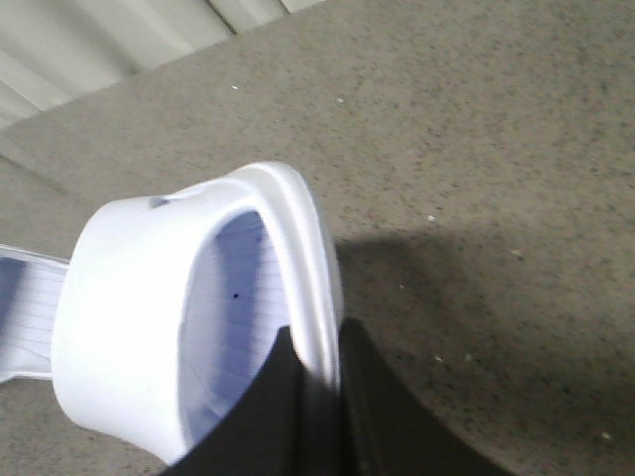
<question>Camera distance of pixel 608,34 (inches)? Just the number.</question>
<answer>12.0</answer>
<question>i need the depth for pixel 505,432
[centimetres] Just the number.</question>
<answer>22.4</answer>
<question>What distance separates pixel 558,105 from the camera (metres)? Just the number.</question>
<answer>0.298</answer>
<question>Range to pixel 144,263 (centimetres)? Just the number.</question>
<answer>13.7</answer>
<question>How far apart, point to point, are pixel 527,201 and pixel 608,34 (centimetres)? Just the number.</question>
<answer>12.7</answer>
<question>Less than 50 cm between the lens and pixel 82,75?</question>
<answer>No.</answer>
